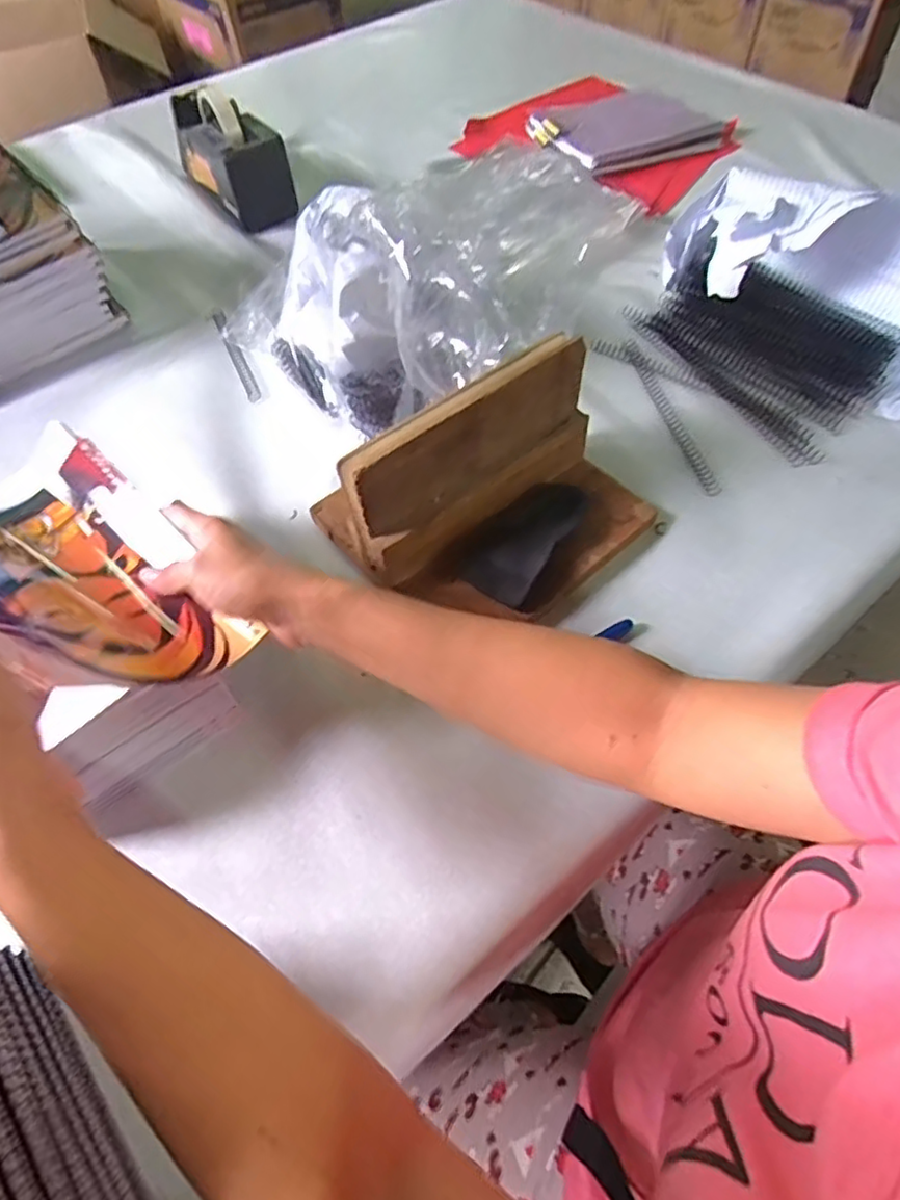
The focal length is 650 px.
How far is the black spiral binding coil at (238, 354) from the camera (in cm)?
66.9
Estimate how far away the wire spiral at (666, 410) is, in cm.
60.5
